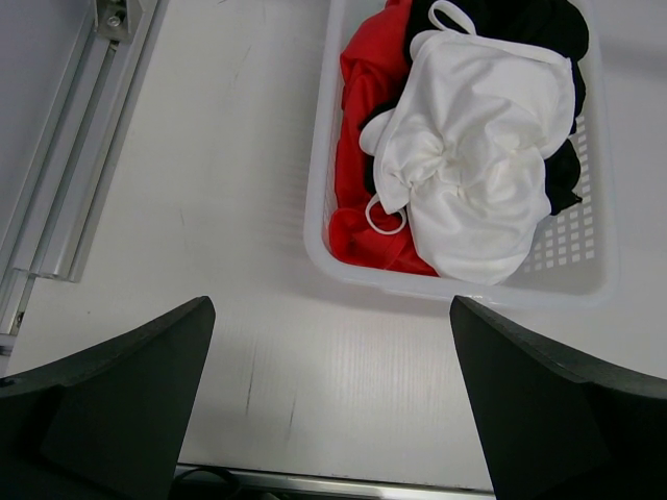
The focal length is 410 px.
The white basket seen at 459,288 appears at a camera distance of 32 cm.
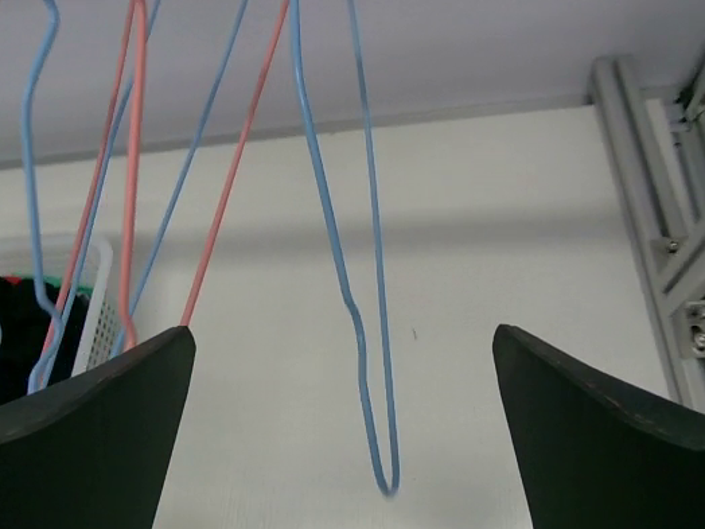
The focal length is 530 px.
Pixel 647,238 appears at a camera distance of 52 cm.
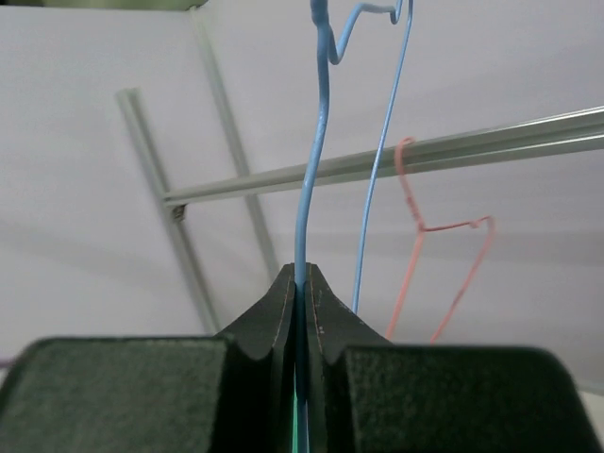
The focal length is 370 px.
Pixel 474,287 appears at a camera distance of 74 cm.
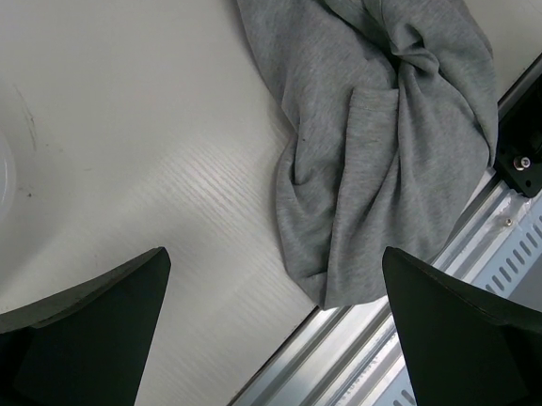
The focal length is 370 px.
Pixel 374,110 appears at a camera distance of 27 cm.
